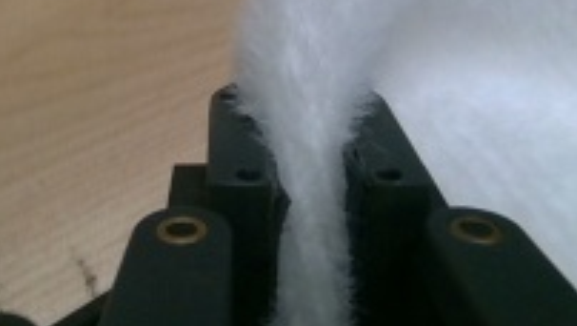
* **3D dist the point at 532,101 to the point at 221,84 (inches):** 3
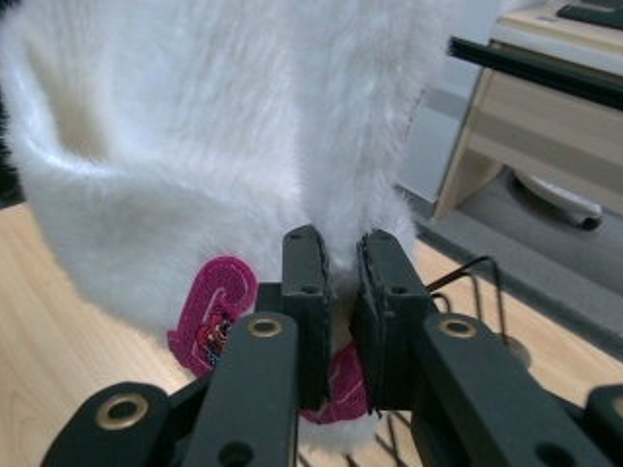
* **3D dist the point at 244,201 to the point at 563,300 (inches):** 60
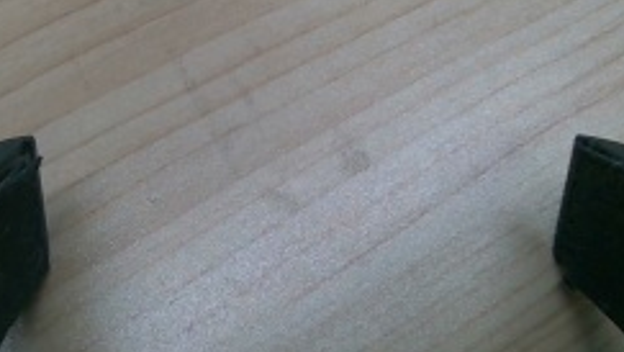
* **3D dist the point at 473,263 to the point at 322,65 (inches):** 2
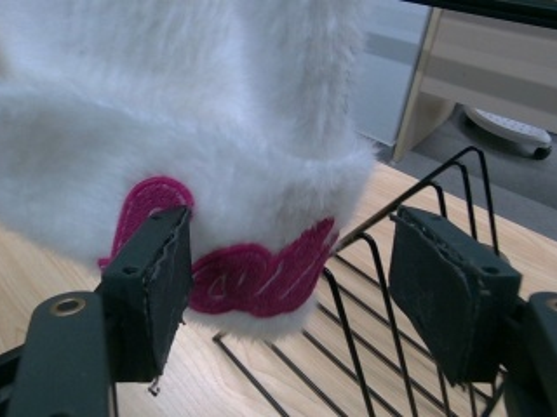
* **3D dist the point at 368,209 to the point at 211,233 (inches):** 15
